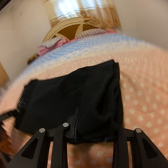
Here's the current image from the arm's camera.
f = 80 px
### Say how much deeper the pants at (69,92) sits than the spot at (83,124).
~0.077 metres

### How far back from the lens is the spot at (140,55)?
~0.245 metres

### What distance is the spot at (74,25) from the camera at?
~1.353 metres

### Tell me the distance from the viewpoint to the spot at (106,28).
~1.325 metres

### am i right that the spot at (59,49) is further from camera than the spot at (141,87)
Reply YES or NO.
YES

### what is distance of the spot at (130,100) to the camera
~0.125 metres

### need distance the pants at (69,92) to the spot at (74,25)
~1.765 metres

